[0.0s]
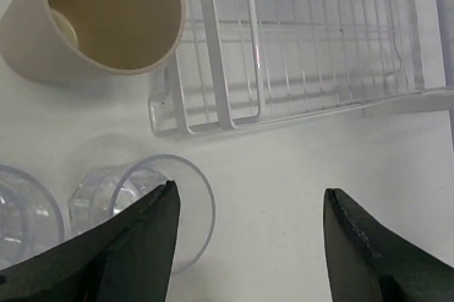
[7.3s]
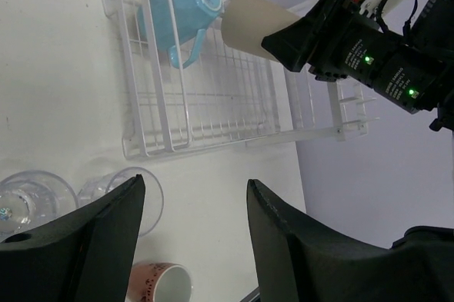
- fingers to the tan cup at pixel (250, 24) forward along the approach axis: 12.8 inches
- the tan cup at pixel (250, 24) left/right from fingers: Right by 2.5 inches
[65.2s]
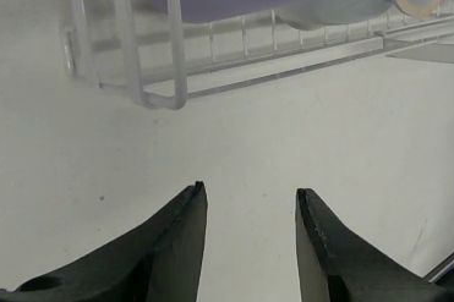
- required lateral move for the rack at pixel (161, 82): Left
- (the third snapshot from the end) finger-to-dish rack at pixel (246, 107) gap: 14.1 inches
